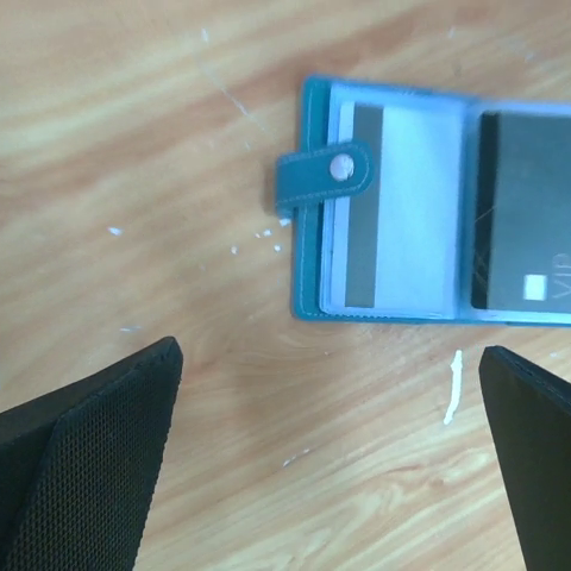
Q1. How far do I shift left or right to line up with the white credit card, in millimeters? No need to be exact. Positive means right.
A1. +23

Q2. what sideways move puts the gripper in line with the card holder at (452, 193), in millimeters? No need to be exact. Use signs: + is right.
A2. +51

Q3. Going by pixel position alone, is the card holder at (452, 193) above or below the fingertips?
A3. above

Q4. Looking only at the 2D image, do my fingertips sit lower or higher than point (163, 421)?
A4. higher

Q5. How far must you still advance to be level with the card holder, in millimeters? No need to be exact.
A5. 95

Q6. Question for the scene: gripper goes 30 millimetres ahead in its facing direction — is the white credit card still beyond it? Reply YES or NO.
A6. YES

